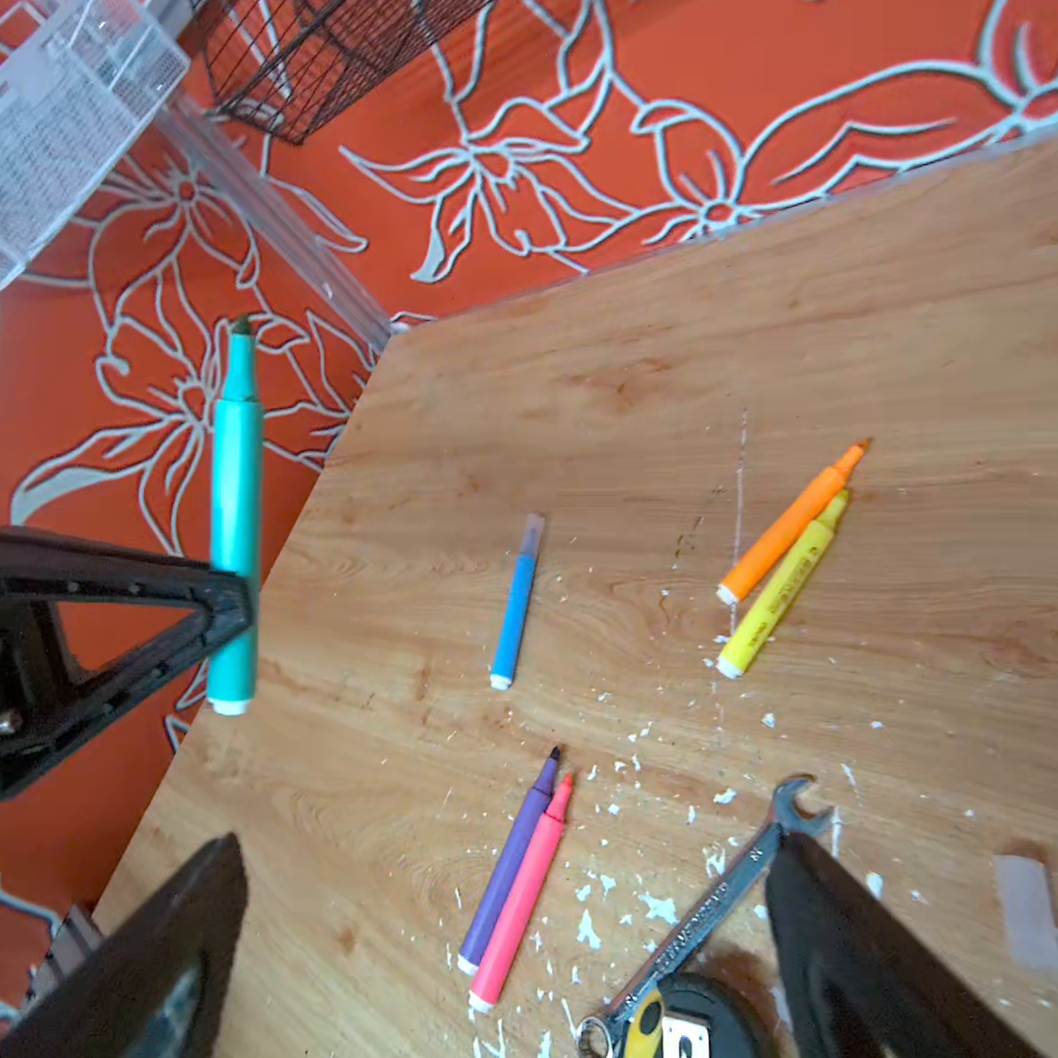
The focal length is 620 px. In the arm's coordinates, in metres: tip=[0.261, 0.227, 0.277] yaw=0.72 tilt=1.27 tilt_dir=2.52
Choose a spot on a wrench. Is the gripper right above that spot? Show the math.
Wrench: pixel (605, 1027)
Spot straight below the gripper: (880, 1011)
Offset right in the image ~ -0.121 m
Offset up in the image ~ 0.001 m
Image right, in the arm's axes = (cos(yaw), sin(yaw)) = (cos(0.72), sin(0.72)) = (0.752, 0.659)
Image up, in the arm's axes = (-sin(yaw), cos(yaw)) = (-0.659, 0.752)
Move = offset right * image right + offset up * image up = -0.121 * (0.752, 0.659) + 0.001 * (-0.659, 0.752) = (-0.092, -0.079) m
Target = tip + move = (0.261, 0.227) + (-0.092, -0.079) = (0.169, 0.148) m
Distance to move = sqrt((-0.092)**2 + (-0.079)**2) = 0.121 m
Lined up (within 0.02 m)? 0.121 >= 0.02, so no
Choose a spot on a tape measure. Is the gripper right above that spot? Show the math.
Tape measure: pixel (697, 1039)
Spot straight below the gripper: (880, 1011)
Offset right in the image ~ -0.065 m
Offset up in the image ~ -0.007 m
Image right, in the arm's axes = (cos(yaw), sin(yaw)) = (cos(0.72), sin(0.72)) = (0.752, 0.659)
Image up, in the arm's axes = (-sin(yaw), cos(yaw)) = (-0.659, 0.752)
Move = offset right * image right + offset up * image up = -0.065 * (0.752, 0.659) + (-0.007) * (-0.659, 0.752) = (-0.044, -0.048) m
Target = tip + move = (0.261, 0.227) + (-0.044, -0.048) = (0.217, 0.179) m
Distance to move = sqrt((-0.044)**2 + (-0.048)**2) = 0.065 m
Lined up (within 0.02 m)? 0.065 >= 0.02, so no
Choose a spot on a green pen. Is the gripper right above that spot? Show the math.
Green pen: pixel (236, 500)
Spot straight below the gripper: (880, 1011)
Offset right in the image ~ -0.093 m
Offset up in the image ~ 0.111 m
Image right, in the arm's axes = (cos(yaw), sin(yaw)) = (cos(0.72), sin(0.72)) = (0.752, 0.659)
Image up, in the arm's axes = (-sin(yaw), cos(yaw)) = (-0.659, 0.752)
Move = offset right * image right + offset up * image up = -0.093 * (0.752, 0.659) + 0.111 * (-0.659, 0.752) = (-0.143, 0.022) m
Target = tip + move = (0.261, 0.227) + (-0.143, 0.022) = (0.118, 0.249) m
Distance to move = sqrt((-0.143)**2 + 0.022**2) = 0.145 m
Lined up (within 0.02 m)? 0.145 >= 0.02, so no
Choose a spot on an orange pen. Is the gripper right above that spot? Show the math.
Orange pen: pixel (777, 539)
Spot straight below the gripper: (880, 1011)
Offset right in the image ~ 0.026 m (as if seen from straight overhead; perspective puts the point's pixel left of the landing spot)
Offset up in the image ~ 0.209 m
Image right, in the arm's axes = (cos(yaw), sin(yaw)) = (cos(0.72), sin(0.72)) = (0.752, 0.659)
Image up, in the arm's axes = (-sin(yaw), cos(yaw)) = (-0.659, 0.752)
Move = offset right * image right + offset up * image up = 0.026 * (0.752, 0.659) + 0.209 * (-0.659, 0.752) = (-0.118, 0.174) m
Target = tip + move = (0.261, 0.227) + (-0.118, 0.174) = (0.143, 0.401) m
Distance to move = sqrt((-0.118)**2 + 0.174**2) = 0.210 m
Lined up (within 0.02 m)? 0.210 >= 0.02, so no
